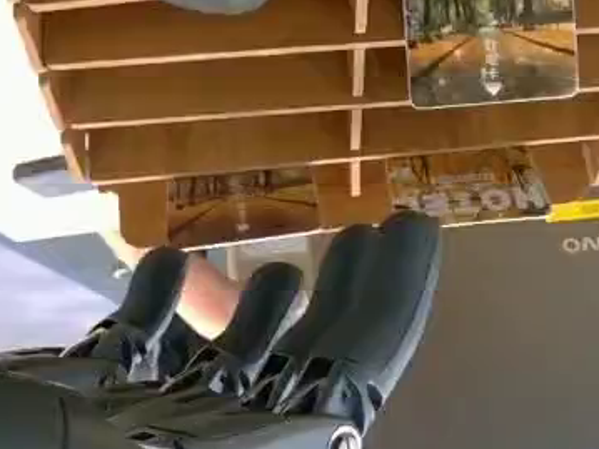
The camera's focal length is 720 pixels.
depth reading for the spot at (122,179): 26.3 cm.
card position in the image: (468,187)
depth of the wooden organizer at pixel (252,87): 24.4 cm.
